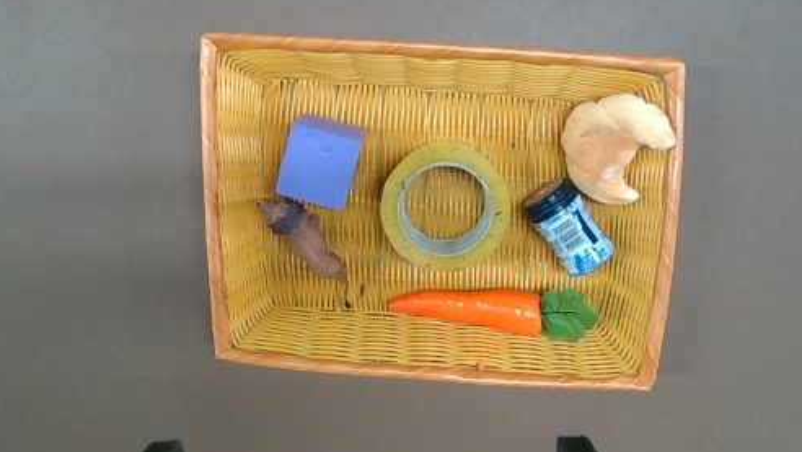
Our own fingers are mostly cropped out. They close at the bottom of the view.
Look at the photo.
The distance from the fingertips to the tape @ (444, 204) is 435 mm.
